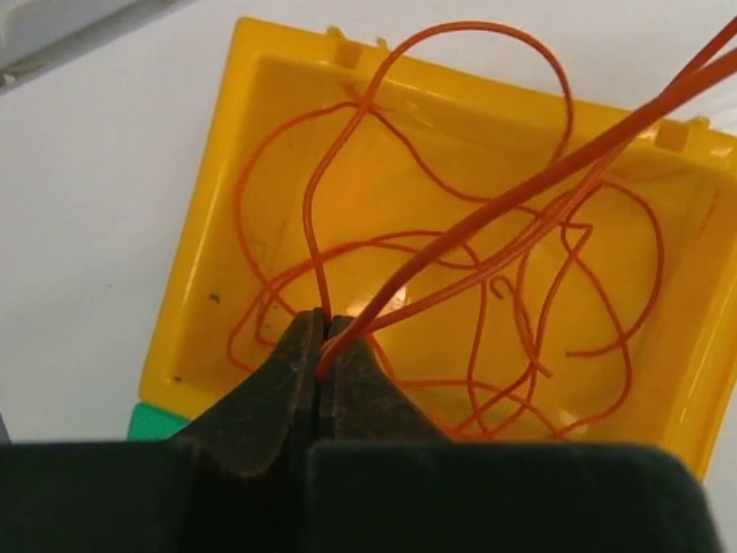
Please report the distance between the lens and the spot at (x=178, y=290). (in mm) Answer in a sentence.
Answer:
The spot at (x=178, y=290) has a depth from the camera of 188 mm.
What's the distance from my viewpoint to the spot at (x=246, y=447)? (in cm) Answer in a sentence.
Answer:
In this image, the depth of the spot at (x=246, y=447) is roughly 7.3 cm.
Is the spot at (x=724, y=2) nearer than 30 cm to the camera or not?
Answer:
yes
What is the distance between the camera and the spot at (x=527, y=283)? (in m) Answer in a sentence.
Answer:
Measured from the camera, the spot at (x=527, y=283) is 0.242 m away.
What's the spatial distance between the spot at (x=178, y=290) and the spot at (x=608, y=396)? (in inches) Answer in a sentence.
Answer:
The distance of the spot at (x=178, y=290) from the spot at (x=608, y=396) is about 6.4 in.
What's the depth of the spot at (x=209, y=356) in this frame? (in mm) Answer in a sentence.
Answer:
Looking through the camera, the spot at (x=209, y=356) is about 205 mm away.
